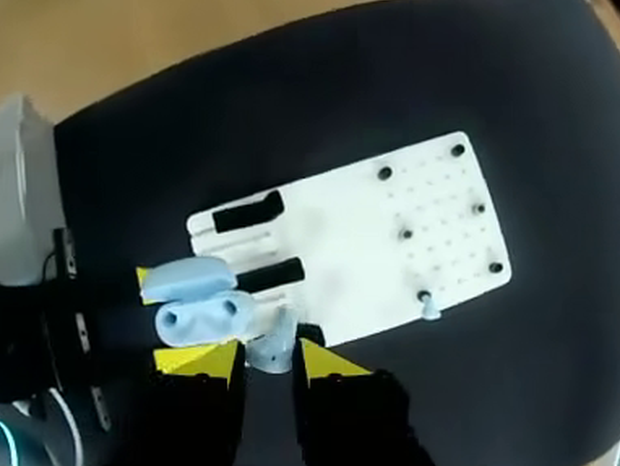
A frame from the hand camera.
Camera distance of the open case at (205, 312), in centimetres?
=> 15.4 centimetres
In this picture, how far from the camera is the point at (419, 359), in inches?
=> 12.2 inches
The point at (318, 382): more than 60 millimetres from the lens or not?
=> yes
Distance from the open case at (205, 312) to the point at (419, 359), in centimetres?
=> 23.7 centimetres
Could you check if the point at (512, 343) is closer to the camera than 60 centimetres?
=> yes
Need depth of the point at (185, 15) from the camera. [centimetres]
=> 118.1 centimetres
